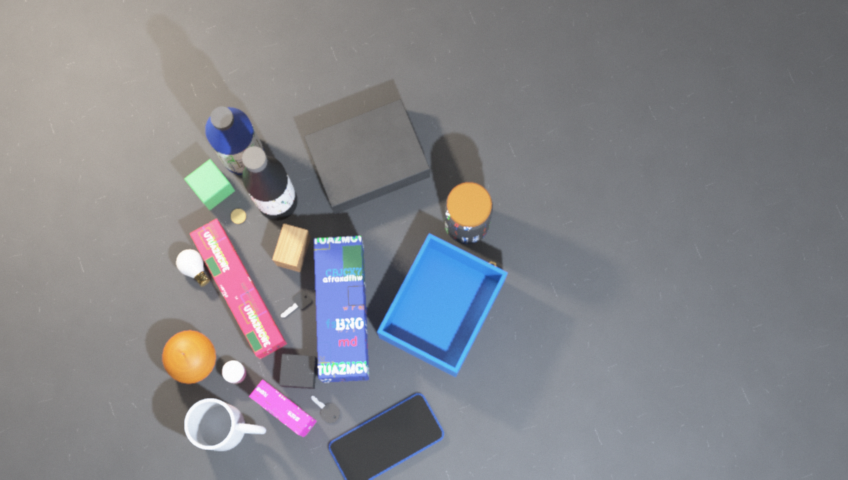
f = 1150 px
Width-wise, the box @ (367, 156) comes in at 0.15 metres.
The bottle @ (268, 184) is at a depth of 1.54 metres.
